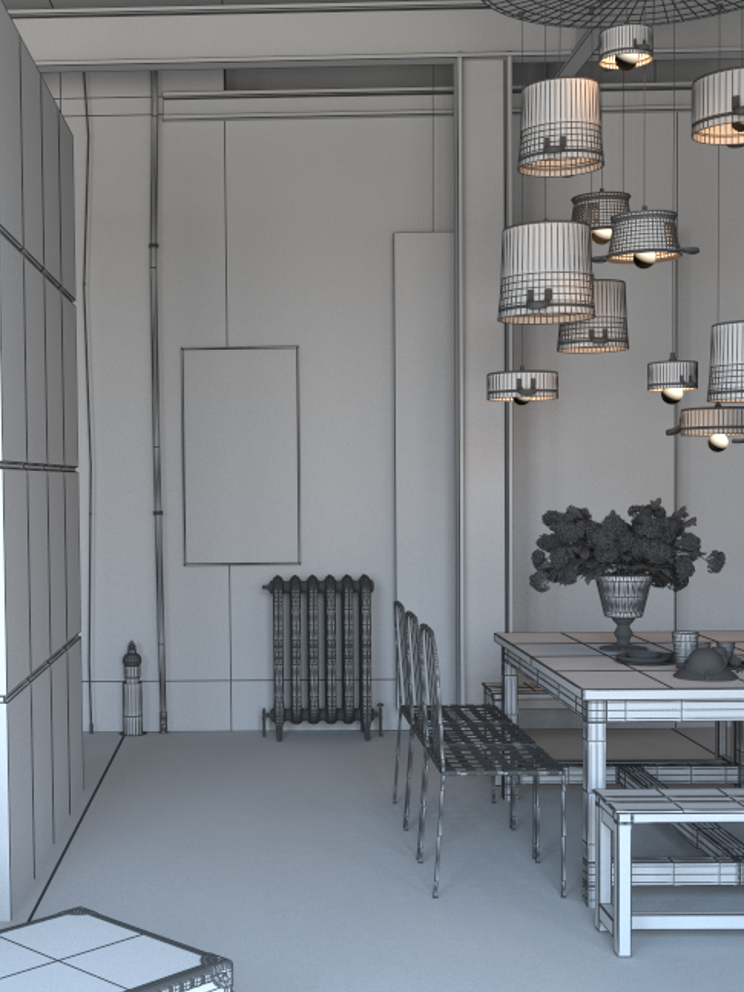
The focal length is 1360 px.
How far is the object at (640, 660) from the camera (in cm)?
546.1
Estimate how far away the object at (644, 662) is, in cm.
545.5
